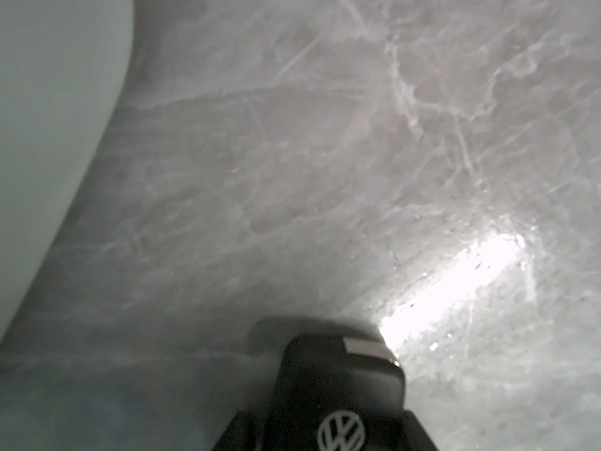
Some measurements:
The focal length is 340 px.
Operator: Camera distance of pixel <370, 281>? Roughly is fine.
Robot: Pixel <370, 281> sits about 4 inches away.
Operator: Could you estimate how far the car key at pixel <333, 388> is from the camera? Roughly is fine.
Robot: Depth: 3 inches.
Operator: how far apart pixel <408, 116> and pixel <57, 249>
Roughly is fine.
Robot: Around 4 inches, point to point.
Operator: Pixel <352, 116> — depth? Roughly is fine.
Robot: I'd estimate 3 inches.
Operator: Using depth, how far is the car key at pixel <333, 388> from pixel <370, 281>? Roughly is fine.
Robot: About 1 inch, straight-line.
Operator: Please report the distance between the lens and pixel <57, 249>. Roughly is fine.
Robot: The camera is 4 inches from pixel <57, 249>.
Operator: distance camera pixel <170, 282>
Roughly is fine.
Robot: Approximately 4 inches.
